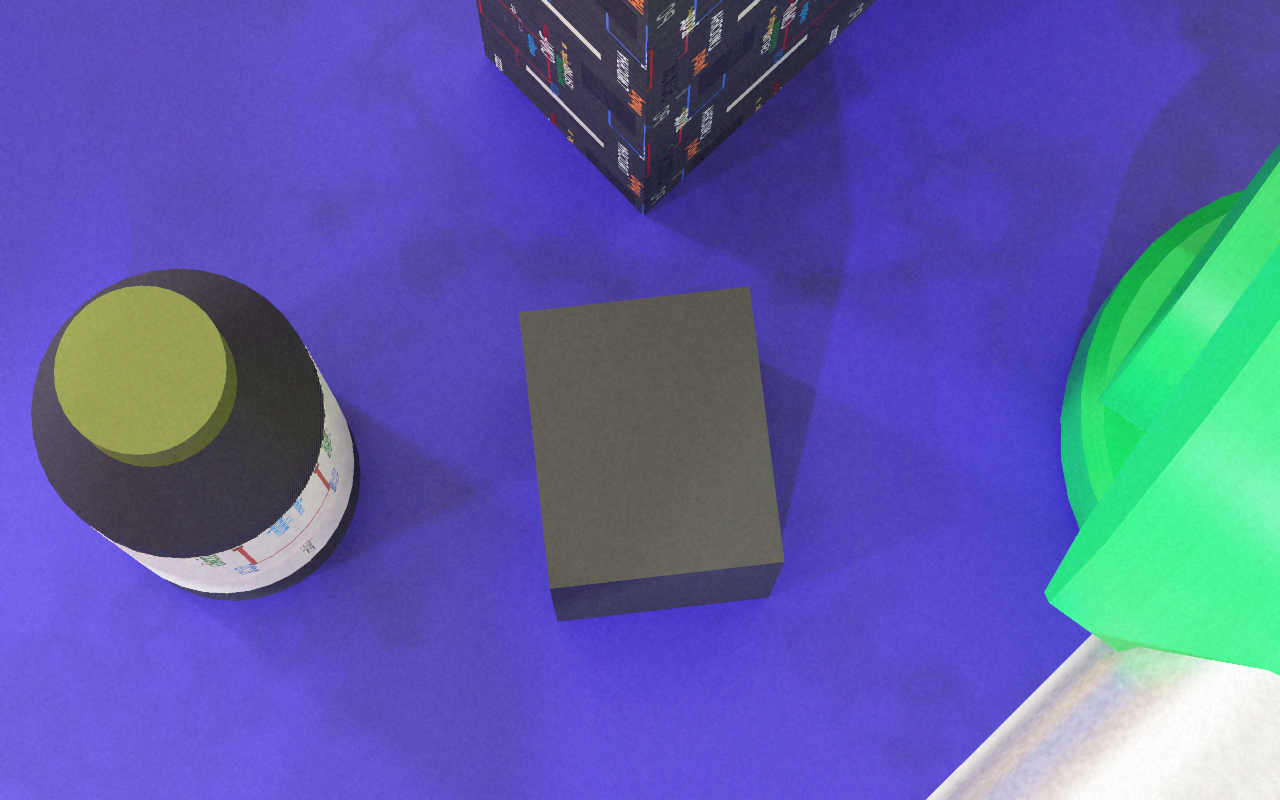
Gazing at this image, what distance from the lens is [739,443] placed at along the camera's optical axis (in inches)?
20.91

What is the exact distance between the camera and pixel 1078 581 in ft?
0.83

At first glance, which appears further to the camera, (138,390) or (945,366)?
(945,366)

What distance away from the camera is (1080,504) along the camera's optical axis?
0.58 m

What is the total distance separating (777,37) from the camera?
561mm

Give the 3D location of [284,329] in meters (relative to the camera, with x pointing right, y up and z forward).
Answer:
(-0.067, 0.013, 0.509)

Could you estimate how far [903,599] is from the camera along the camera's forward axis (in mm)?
586

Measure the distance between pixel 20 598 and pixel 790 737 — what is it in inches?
6.61

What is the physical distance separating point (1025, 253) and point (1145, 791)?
365 mm

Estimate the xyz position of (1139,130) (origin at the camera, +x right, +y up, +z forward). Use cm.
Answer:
(11.1, 6.0, 60.6)

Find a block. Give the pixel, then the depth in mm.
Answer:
(652, 453), 531 mm

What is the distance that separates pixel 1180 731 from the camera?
245 mm

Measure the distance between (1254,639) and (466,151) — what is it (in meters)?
0.38

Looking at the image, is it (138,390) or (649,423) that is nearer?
(138,390)

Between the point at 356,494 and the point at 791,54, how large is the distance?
0.437 ft

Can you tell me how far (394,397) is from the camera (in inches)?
23.38

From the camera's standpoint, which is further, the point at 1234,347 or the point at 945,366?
the point at 945,366

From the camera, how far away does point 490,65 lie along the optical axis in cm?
60.8
